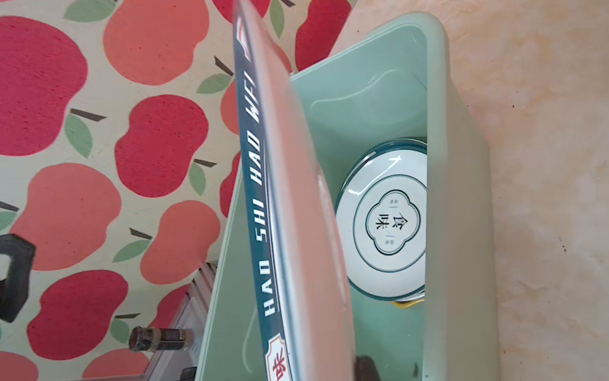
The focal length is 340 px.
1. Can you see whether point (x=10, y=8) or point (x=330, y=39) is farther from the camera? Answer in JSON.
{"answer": "point (x=330, y=39)"}
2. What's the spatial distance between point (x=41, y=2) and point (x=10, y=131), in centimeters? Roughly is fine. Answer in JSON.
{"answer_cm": 18}
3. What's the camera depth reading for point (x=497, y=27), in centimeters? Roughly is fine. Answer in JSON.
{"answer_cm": 43}
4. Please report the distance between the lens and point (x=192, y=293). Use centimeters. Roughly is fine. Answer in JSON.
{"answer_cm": 78}
